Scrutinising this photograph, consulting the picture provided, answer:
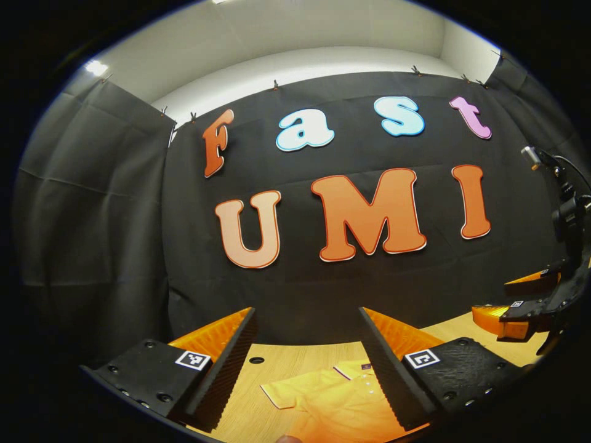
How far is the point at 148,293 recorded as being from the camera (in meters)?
0.643

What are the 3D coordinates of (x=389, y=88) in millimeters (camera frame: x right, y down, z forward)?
(428, -716, 638)

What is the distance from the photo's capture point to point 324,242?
2.179 ft

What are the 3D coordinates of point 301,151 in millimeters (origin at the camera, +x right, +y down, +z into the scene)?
(22, -309, 716)

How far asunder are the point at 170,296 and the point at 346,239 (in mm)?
880

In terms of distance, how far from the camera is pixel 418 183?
60.1 cm

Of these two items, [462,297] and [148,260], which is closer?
[462,297]

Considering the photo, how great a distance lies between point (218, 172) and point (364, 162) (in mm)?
625

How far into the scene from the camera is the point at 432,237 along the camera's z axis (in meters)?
0.584

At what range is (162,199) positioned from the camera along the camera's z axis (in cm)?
85.2

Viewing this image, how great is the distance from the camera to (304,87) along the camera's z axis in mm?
752

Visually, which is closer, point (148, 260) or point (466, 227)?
point (466, 227)

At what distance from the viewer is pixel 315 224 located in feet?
2.222

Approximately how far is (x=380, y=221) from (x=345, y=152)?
1.029 ft

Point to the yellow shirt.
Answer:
[335,403]

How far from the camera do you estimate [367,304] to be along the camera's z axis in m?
0.619

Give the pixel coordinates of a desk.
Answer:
[255,394]

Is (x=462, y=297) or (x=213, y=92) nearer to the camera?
(x=462, y=297)

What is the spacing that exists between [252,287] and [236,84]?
1288 millimetres
